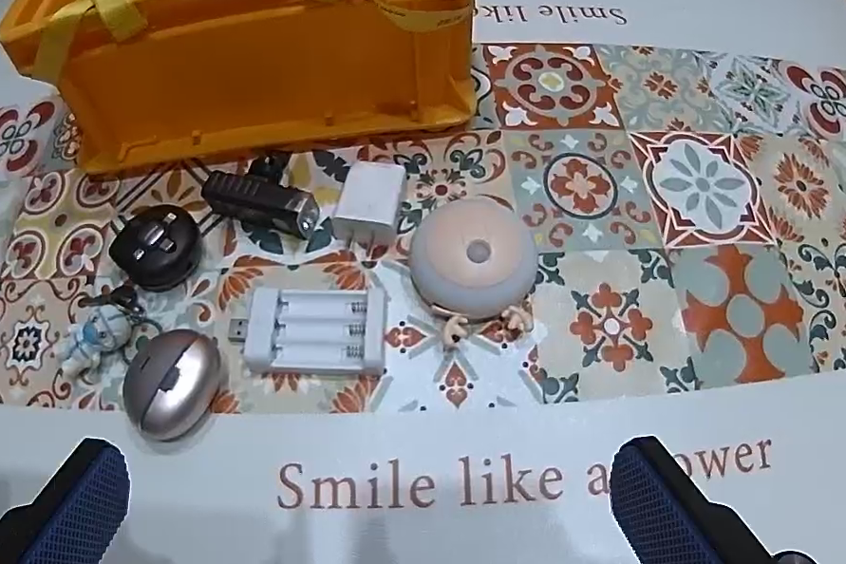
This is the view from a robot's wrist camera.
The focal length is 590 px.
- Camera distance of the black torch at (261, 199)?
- 34.6 cm
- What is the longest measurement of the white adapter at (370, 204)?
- 5.3 cm
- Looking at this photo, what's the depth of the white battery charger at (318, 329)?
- 32.4 cm
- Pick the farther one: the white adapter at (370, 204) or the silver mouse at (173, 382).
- the white adapter
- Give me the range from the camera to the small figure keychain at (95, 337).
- 31.5 cm
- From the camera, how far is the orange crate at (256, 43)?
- 32.0 cm
